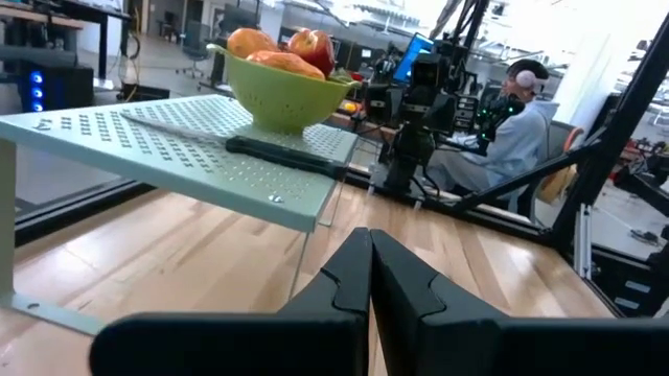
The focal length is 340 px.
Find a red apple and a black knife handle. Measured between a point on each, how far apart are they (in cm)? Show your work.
Red apple: at (309, 43), depth ~ 41.7 cm
Black knife handle: at (268, 151), depth ~ 28.9 cm
Offset in the image plane ~ 15.2 cm
Depth offset = 41.7 - 28.9 = 12.8 cm
Straight-line distance = sqrt(offset in the image plane**2 + depth offset**2) = sqrt(15.2**2 + 12.8**2) = 19.9 cm
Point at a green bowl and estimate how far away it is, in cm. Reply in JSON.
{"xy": [291, 100], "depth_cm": 35.4}
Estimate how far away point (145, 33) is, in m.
4.068
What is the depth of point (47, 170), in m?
2.020
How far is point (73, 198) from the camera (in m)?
0.392
